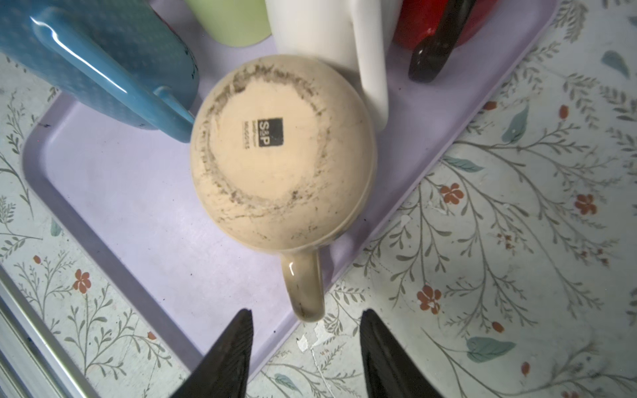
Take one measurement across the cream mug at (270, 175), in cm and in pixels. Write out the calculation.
Physical size ≈ 8.2 cm
Opposite edges: (190, 145), (361, 210)
Size in pixels = √((361 − 190)² + (210 − 145)²) = 183 px
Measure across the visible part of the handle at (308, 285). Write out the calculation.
Physical size ≈ 1.8 cm
Opposite edges: (287, 289), (322, 284)
Size in pixels = √((322 − 287)² + (289 − 284)²) = 35 px
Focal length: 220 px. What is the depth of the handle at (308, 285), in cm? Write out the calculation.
Distance = focal length × physical size / size in pixels = 220 × 1.8 / 35 = 11.3 cm
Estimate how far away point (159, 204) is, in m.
0.189
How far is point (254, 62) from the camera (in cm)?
9.6
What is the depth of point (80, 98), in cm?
14.2
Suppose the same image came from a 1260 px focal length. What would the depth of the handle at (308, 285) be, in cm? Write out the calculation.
Distance = focal length × physical size / size in pixels = 1260 × 1.8 / 35 = 64.8 cm
